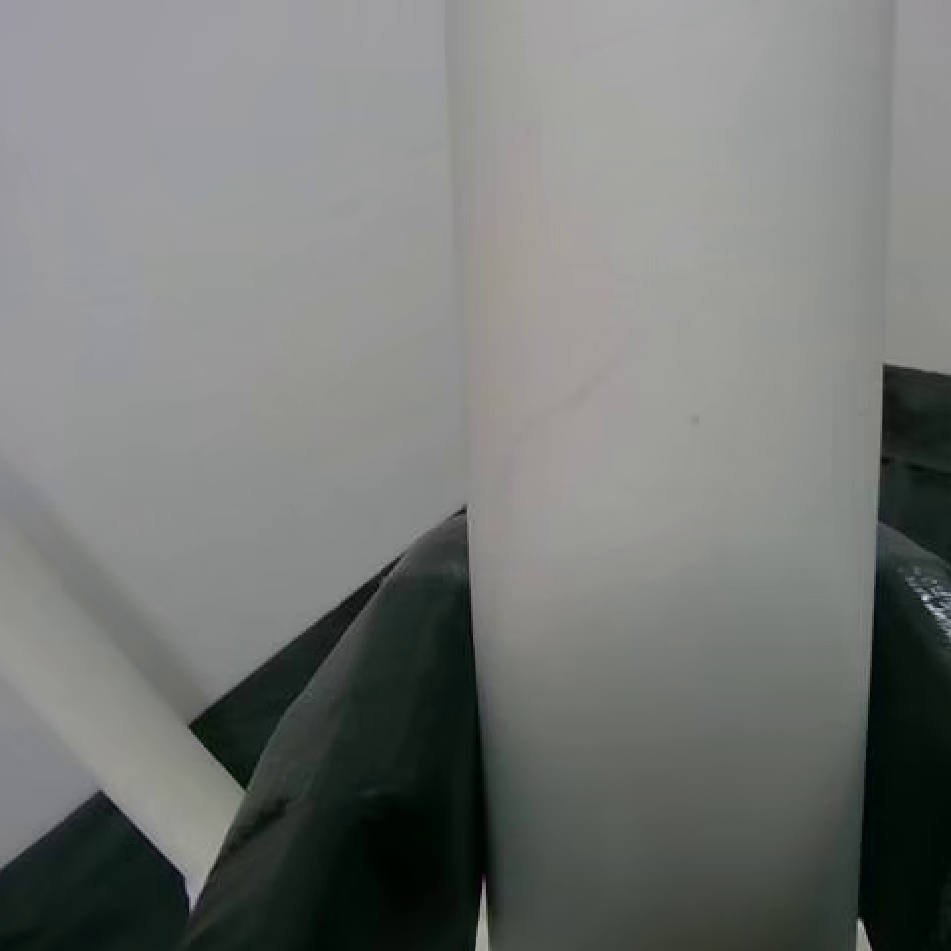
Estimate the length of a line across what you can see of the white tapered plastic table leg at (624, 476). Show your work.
Physical size ≈ 3.2 cm
Edge pixels: (471, 476), (876, 476)
Size in pixels = 876 - 471 = 405 px
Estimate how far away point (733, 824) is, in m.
0.061
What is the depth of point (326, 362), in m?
0.477
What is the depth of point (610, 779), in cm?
6.1
